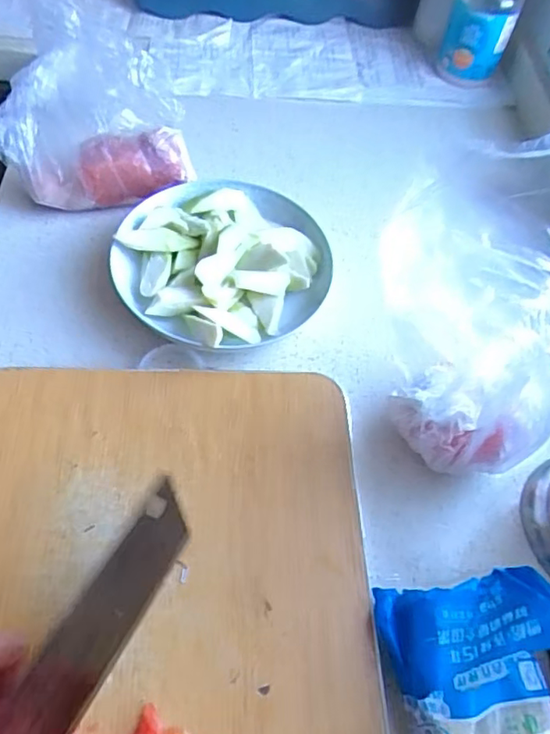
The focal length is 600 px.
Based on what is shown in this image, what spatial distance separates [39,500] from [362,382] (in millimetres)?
274

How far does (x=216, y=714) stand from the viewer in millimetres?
365

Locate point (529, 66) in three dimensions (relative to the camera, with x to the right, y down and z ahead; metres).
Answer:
(0.321, -0.379, 0.747)

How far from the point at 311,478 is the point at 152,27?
0.669 meters

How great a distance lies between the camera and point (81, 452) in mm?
442

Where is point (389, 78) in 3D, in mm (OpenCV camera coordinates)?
(155, -389, 797)

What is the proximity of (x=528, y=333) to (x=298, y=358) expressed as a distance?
22.9 cm

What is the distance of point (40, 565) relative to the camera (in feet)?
1.299

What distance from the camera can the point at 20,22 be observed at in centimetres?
73.4

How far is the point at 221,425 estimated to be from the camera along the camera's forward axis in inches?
18.12

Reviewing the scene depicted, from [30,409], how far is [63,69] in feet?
1.082

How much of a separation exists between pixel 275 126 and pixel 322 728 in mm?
613

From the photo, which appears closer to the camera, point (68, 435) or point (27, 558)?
point (27, 558)

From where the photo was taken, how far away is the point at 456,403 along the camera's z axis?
394mm

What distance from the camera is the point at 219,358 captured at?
0.503 m

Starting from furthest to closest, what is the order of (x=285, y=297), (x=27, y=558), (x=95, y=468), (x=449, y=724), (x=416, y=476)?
(x=285, y=297) > (x=416, y=476) > (x=95, y=468) > (x=27, y=558) > (x=449, y=724)

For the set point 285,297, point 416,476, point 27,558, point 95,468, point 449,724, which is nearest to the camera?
point 449,724

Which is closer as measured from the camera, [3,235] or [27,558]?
[27,558]

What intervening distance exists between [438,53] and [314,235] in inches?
16.31

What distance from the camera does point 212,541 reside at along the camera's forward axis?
0.417 metres

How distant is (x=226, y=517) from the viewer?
1.397 feet

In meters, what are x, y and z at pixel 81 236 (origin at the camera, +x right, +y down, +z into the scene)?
(-0.190, -0.128, 0.578)

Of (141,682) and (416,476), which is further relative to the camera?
(416,476)
